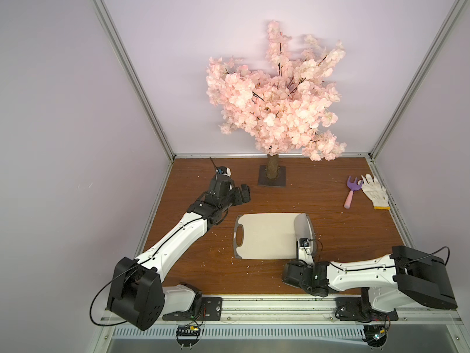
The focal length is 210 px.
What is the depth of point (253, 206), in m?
1.03
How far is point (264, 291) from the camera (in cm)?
78.5
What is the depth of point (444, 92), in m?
0.93
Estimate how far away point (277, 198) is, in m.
1.05
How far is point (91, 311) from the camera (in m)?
0.40
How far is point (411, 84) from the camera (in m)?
0.92
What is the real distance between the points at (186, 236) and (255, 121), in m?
0.45
